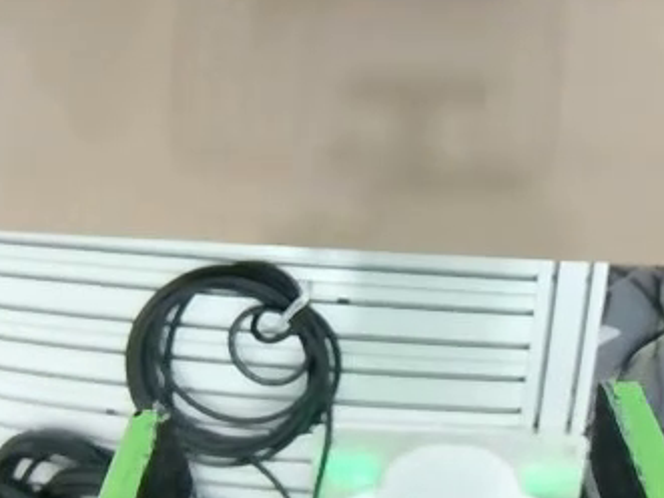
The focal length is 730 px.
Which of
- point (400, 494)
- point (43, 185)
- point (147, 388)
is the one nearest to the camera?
point (43, 185)

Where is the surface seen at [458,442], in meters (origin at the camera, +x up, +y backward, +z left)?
(-0.169, -0.614, -0.107)

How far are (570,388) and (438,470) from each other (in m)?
0.136

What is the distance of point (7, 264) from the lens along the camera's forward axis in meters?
0.613

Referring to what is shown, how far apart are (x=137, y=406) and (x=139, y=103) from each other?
0.977 feet

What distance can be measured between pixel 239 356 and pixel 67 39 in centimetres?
29.7

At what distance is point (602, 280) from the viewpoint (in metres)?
0.585

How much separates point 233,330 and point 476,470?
231mm

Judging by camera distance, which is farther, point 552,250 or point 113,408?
point 113,408

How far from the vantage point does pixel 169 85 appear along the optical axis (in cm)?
43.1

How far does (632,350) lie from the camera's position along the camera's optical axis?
4.475ft

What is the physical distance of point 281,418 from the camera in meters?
0.617

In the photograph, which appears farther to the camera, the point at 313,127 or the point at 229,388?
the point at 229,388

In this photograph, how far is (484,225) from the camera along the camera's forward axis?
435 mm

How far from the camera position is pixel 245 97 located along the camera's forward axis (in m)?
0.429

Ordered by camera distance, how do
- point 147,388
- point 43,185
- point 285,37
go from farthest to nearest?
point 147,388 → point 43,185 → point 285,37

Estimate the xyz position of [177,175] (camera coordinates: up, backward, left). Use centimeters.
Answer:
(4.4, -44.2, 9.5)

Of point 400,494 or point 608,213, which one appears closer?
point 608,213

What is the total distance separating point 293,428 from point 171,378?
11.4 centimetres

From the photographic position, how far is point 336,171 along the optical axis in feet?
1.427

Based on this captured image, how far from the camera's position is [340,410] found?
61.6 cm

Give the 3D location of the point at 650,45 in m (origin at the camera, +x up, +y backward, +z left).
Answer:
(0.125, -0.405, -0.192)

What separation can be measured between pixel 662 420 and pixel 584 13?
1.242 metres
